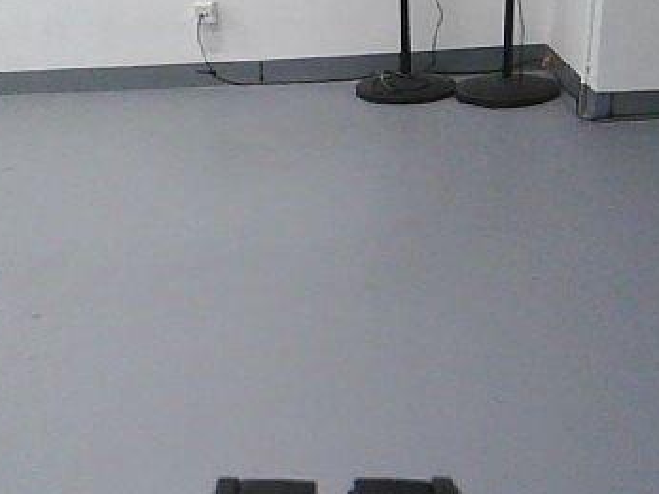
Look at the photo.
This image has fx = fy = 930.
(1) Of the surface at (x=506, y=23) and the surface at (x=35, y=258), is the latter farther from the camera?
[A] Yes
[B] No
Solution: [B]
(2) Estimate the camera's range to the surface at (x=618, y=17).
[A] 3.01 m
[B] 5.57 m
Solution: [A]
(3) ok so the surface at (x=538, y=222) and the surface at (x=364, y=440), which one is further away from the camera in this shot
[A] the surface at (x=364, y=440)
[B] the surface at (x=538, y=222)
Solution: [B]
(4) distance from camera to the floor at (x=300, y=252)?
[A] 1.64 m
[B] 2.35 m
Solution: [B]
